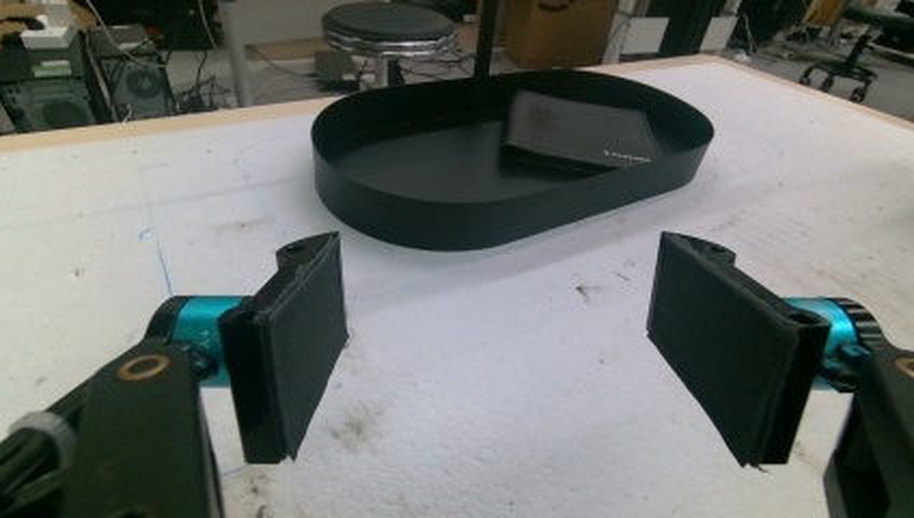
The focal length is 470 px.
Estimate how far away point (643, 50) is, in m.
1.609
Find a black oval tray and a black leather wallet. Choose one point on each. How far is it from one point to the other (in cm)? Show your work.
Black oval tray: at (414, 180), depth ≈ 29.9 cm
Black leather wallet: at (583, 137), depth ≈ 33.8 cm
Offset across the image ≈ 12.4 cm
Depth offset = 33.8 - 29.9 = 3.9 cm
Straight-line distance = √(offset across the image² + depth offset²) = √(12.4² + 3.9²) = 13.0 cm
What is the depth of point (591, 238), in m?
0.269
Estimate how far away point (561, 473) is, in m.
0.159
